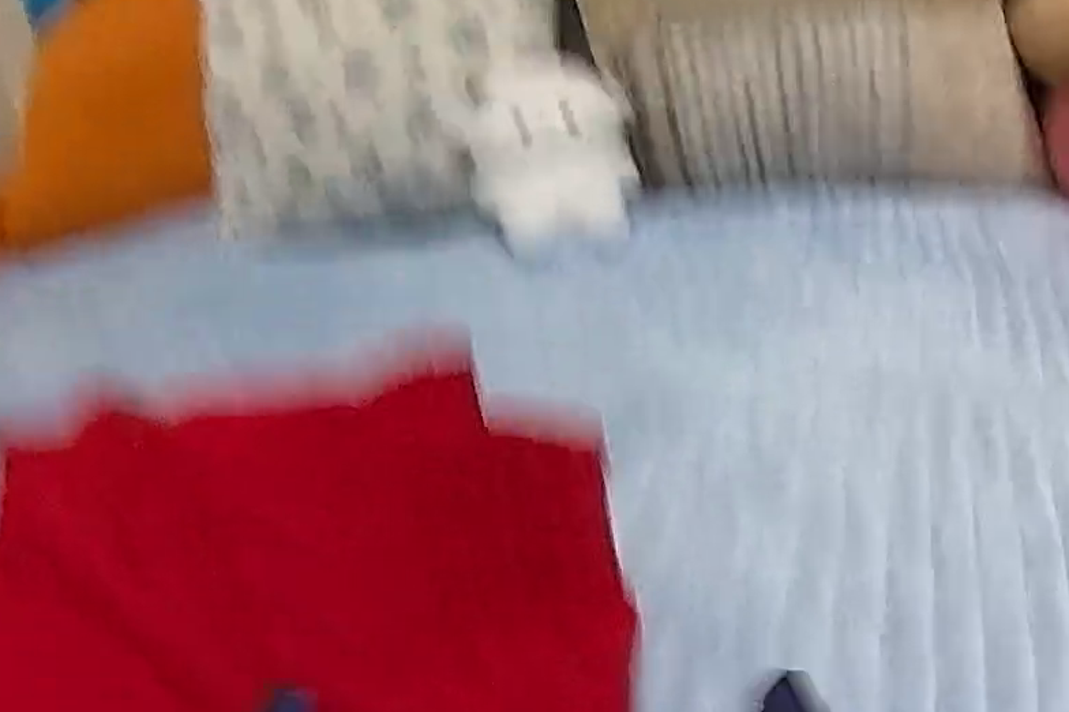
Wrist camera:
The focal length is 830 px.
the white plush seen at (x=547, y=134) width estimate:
126 mm
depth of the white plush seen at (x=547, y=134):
625 mm
